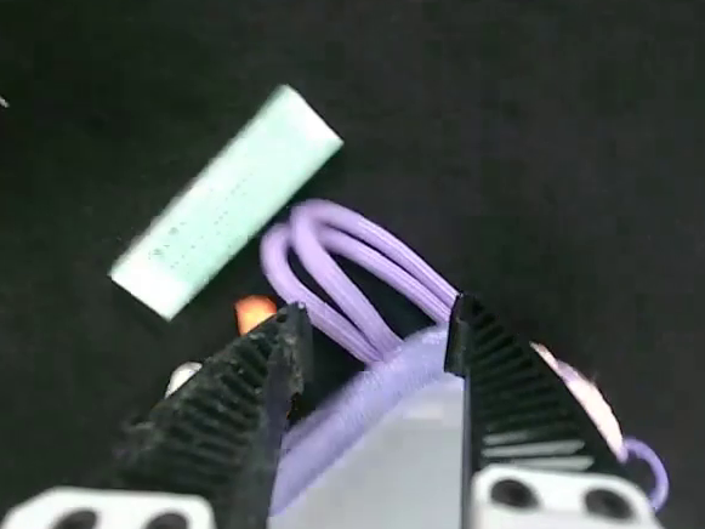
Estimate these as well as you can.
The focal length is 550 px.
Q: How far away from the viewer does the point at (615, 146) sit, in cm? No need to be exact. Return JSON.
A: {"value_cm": 16}
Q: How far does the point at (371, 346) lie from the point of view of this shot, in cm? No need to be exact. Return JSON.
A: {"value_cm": 16}
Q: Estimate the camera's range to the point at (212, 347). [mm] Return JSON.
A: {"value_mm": 156}
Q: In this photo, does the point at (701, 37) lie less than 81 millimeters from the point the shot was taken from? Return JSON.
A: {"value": false}
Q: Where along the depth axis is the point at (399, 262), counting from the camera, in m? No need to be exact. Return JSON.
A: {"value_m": 0.16}
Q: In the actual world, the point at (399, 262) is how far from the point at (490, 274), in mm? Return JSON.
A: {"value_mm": 29}
